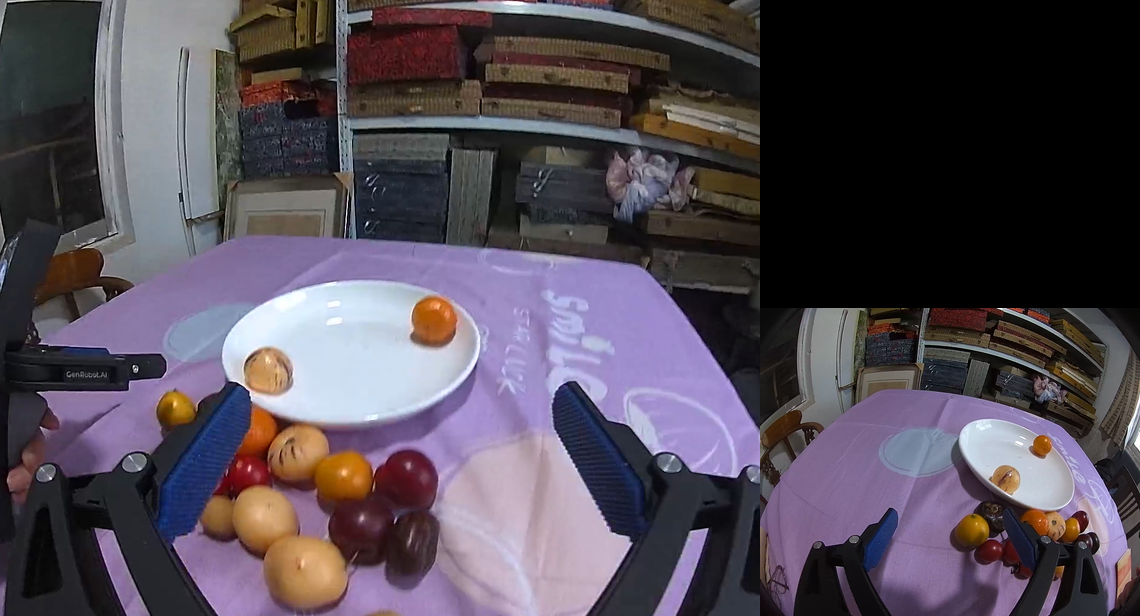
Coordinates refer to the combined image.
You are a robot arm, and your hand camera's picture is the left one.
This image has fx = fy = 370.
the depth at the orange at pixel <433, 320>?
Estimated at 372 mm.
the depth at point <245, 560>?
Estimated at 178 mm.
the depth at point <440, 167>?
Estimated at 1315 mm.
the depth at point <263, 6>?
Estimated at 1202 mm.
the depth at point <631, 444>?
Estimated at 69 mm.
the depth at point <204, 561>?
Estimated at 172 mm.
